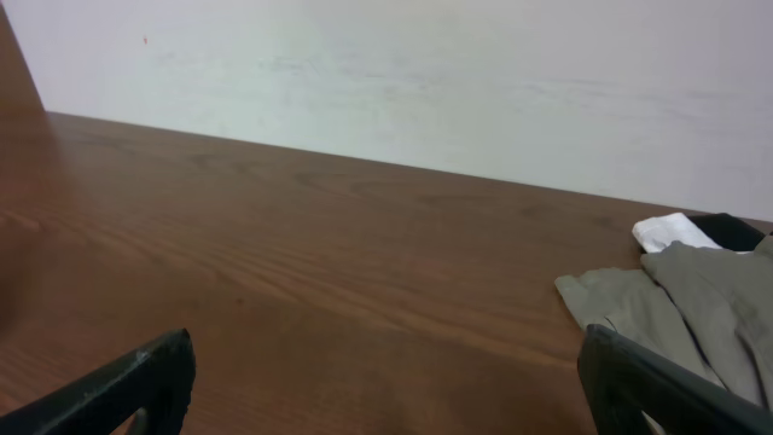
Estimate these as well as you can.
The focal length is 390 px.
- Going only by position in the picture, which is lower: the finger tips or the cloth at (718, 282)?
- The finger tips are lower in the picture.
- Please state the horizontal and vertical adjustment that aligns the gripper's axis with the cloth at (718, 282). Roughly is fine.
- The gripper should go 10 inches to the right and 4 inches down.
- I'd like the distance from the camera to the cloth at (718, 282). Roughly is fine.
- Roughly 12 inches from the viewpoint.
